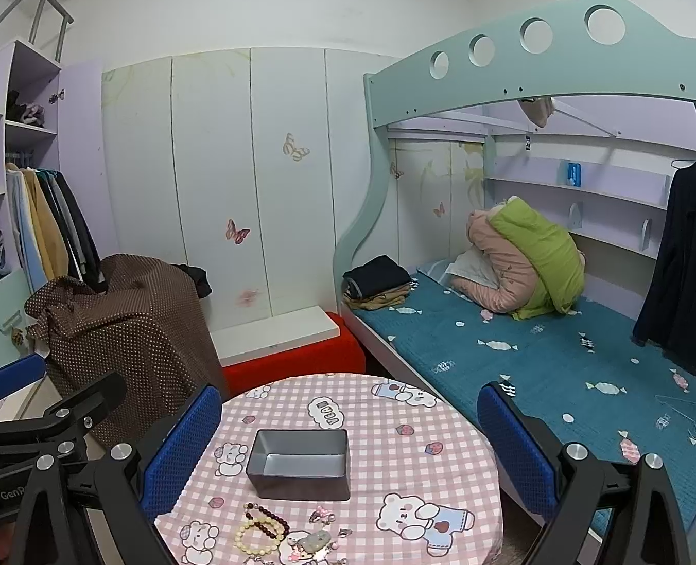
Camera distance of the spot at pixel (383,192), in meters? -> 1.730 meters
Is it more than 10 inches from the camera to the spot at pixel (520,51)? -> Yes
